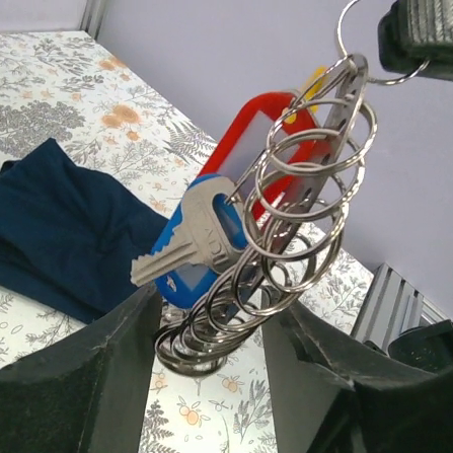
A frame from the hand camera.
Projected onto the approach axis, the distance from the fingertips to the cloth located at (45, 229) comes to 7 in.
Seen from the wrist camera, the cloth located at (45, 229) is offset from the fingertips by 7 in to the left.
